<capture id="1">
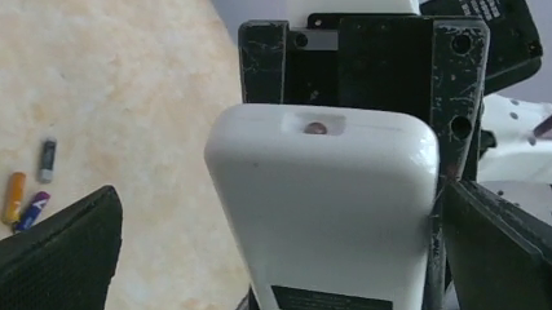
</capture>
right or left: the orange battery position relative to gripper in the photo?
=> left
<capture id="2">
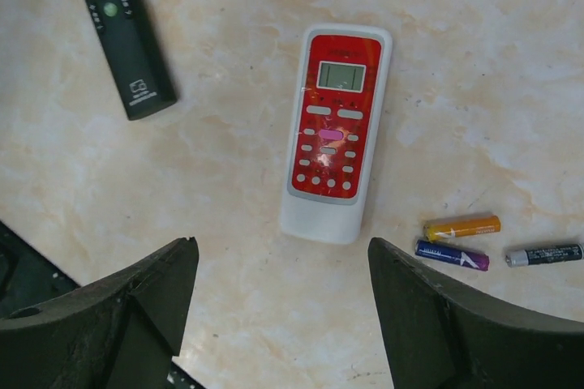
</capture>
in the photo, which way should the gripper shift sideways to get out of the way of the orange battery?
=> left
